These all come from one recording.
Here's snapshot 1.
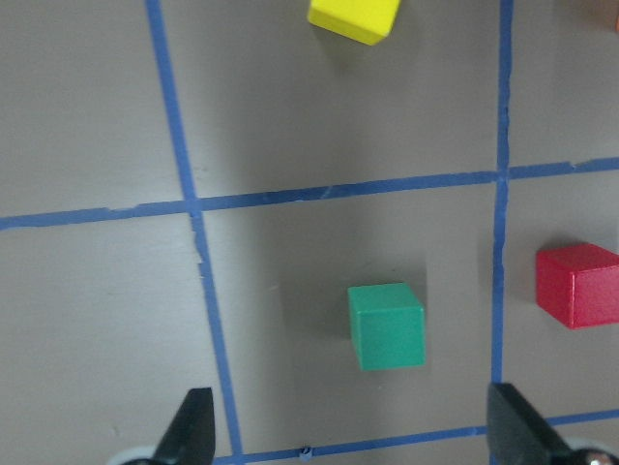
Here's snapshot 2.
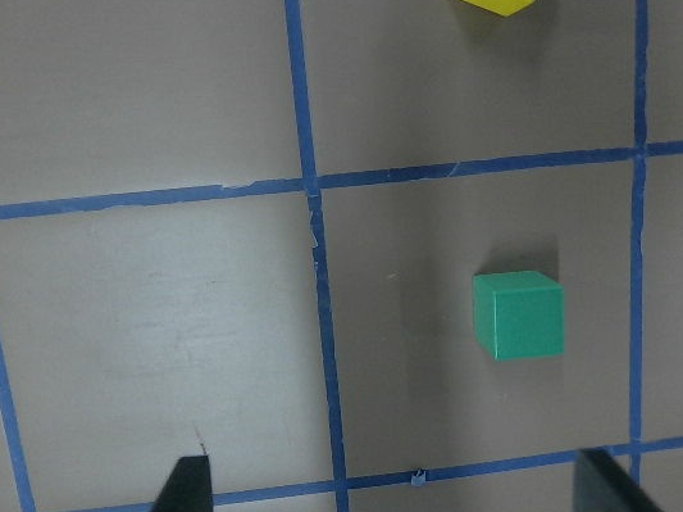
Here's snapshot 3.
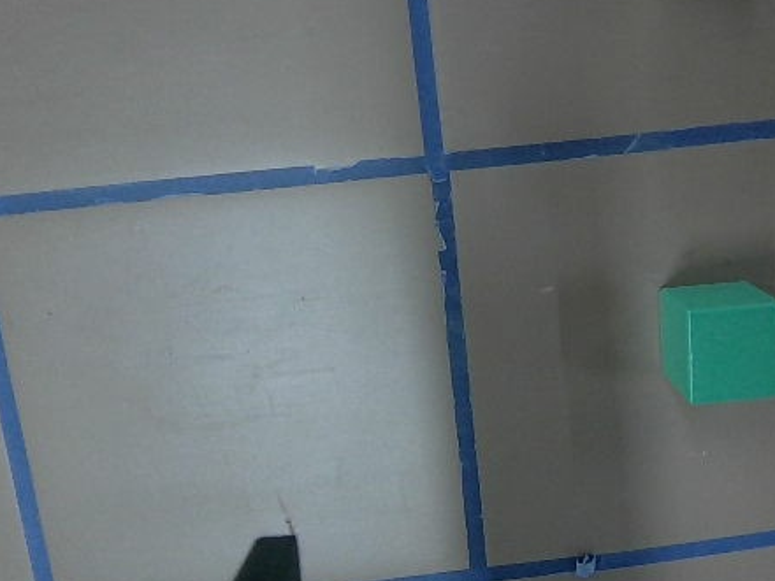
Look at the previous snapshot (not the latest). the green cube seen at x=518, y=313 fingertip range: 10.3 inches
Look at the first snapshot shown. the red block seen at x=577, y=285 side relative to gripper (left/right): Right
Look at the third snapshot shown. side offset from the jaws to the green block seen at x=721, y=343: 4.1 inches right
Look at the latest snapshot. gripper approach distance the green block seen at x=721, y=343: 9.4 inches
